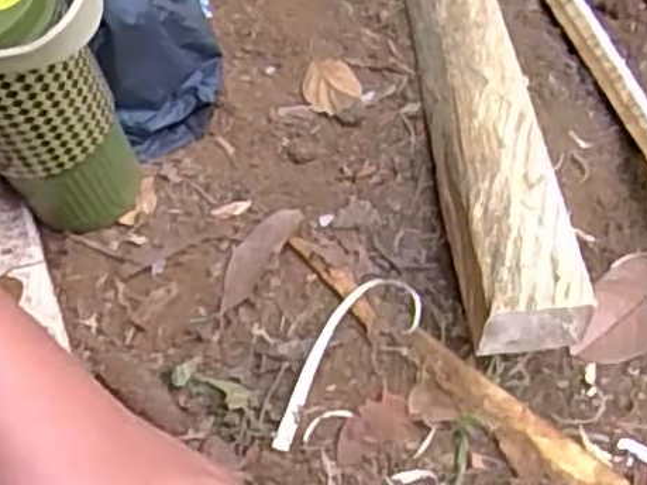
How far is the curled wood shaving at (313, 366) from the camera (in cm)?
53.5
